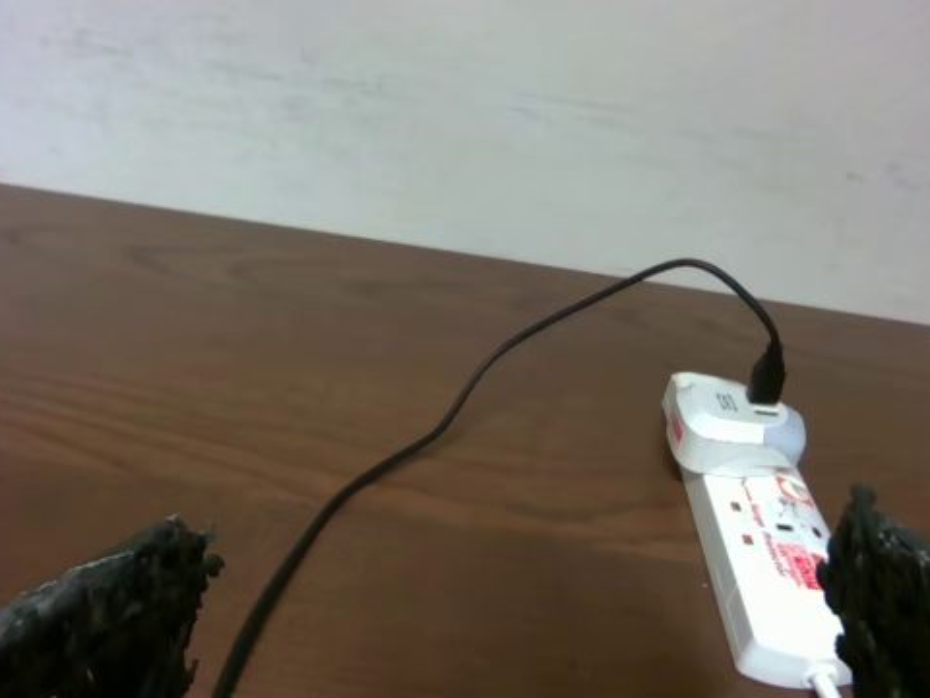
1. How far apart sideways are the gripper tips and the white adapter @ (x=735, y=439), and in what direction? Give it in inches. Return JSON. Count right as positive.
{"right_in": 4.8}
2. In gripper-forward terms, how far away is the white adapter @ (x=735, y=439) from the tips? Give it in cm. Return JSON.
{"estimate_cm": 21.0}
